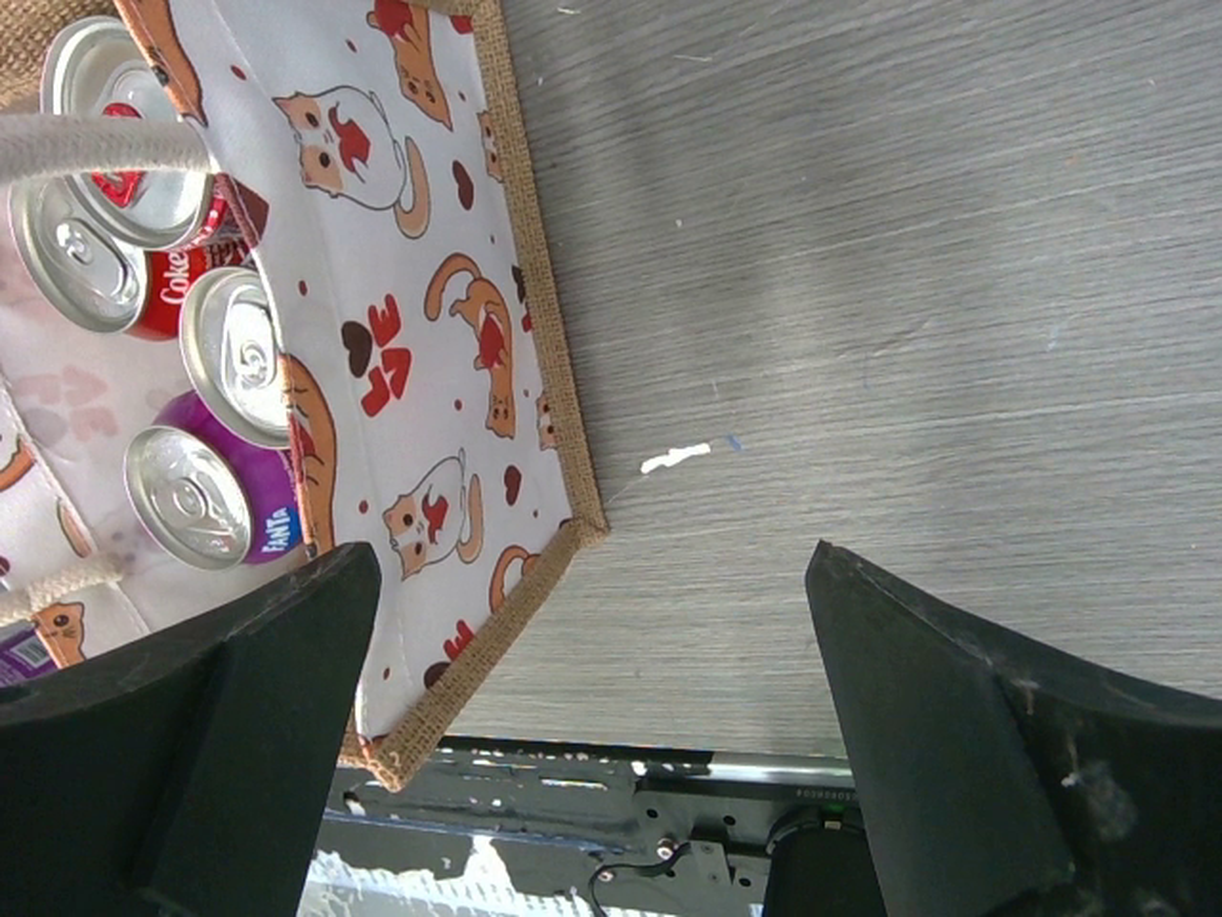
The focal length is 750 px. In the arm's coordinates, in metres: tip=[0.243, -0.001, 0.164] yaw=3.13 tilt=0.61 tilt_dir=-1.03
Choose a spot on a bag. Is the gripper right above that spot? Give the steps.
Bag: pixel (358, 125)
Where the gripper would land: (738, 376)
Gap right in the picture ≈ -0.086 m
Gap up in the picture ≈ 0.085 m
Picture right, in the arm's axes = (cos(yaw), sin(yaw)) = (cos(3.13), sin(3.13)) = (-1.000, 0.012)
Picture up, in the arm's axes = (-sin(yaw), cos(yaw)) = (-0.012, -1.000)
Move = gap right × picture right + gap up × picture up = -0.086 × (-1.000, 0.012) + 0.085 × (-0.012, -1.000) = (0.085, -0.086) m
Target = tip + move = (0.243, -0.001) + (0.085, -0.086) = (0.328, -0.087) m
Length of the move = √(0.085² + (-0.086)²) = 0.121 m
Lined up (within 0.02 m)? 0.121 ≥ 0.02, so no
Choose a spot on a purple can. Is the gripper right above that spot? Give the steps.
Purple can: pixel (214, 495)
Where the gripper would land: (738, 376)
Gap right in the picture ≈ -0.149 m
Gap up in the picture ≈ -0.026 m
Picture right, in the arm's axes = (cos(yaw), sin(yaw)) = (cos(3.13), sin(3.13)) = (-1.000, 0.012)
Picture up, in the arm's axes = (-sin(yaw), cos(yaw)) = (-0.012, -1.000)
Move = gap right × picture right + gap up × picture up = -0.149 × (-1.000, 0.012) + (-0.026) × (-0.012, -1.000) = (0.149, 0.024) m
Target = tip + move = (0.243, -0.001) + (0.149, 0.024) = (0.392, 0.023) m
Length of the move = √(0.149² + 0.024²) = 0.151 m
Lined up (within 0.02 m)? 0.151 ≥ 0.02, so no
